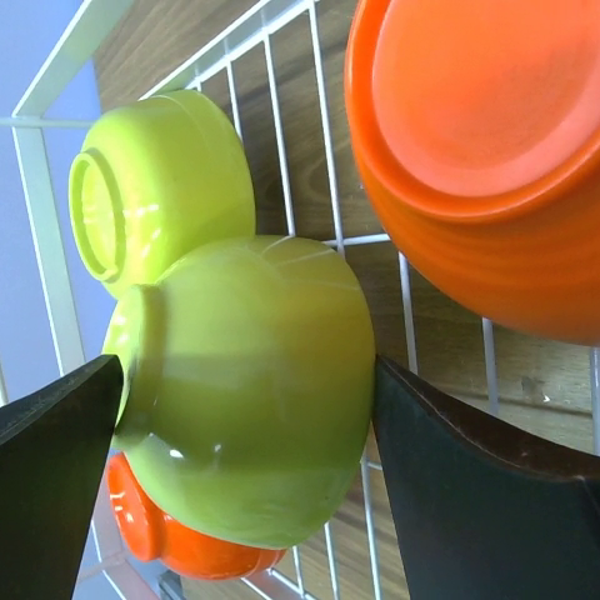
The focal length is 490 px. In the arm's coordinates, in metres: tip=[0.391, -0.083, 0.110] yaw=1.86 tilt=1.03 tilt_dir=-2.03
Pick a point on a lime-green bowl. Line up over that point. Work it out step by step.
Lime-green bowl: at (158, 180)
Spot straight below the gripper: (242, 367)
Error right in the image ≈ -0.069 m
Error up in the image ≈ 0.055 m
Image right, in the arm's axes = (cos(yaw), sin(yaw)) = (cos(1.86), sin(1.86)) = (-0.285, 0.958)
Image up, in the arm's axes = (-sin(yaw), cos(yaw)) = (-0.958, -0.285)
Move = error right × image right + error up × image up = -0.069 × (-0.285, 0.958) + 0.055 × (-0.958, -0.285) = (-0.033, -0.082) m
Target = tip + move = (0.391, -0.083) + (-0.033, -0.082) = (0.358, -0.165) m
Length of the move = √((-0.033)² + (-0.082)²) = 0.088 m
Already lined up (within 0.02 m)? 0.088 ≥ 0.02, so no
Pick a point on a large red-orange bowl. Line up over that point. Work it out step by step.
Large red-orange bowl: at (505, 118)
Spot straight below the gripper: (242, 367)
Error right in the image ≈ 0.077 m
Error up in the image ≈ 0.065 m
Image right, in the arm's axes = (cos(yaw), sin(yaw)) = (cos(1.86), sin(1.86)) = (-0.285, 0.958)
Image up, in the arm's axes = (-sin(yaw), cos(yaw)) = (-0.958, -0.285)
Move = error right × image right + error up × image up = 0.077 × (-0.285, 0.958) + 0.065 × (-0.958, -0.285) = (-0.084, 0.055) m
Target = tip + move = (0.391, -0.083) + (-0.084, 0.055) = (0.307, -0.028) m
Length of the move = √((-0.084)² + 0.055²) = 0.100 m
Already lined up (within 0.02 m)? 0.100 ≥ 0.02, so no
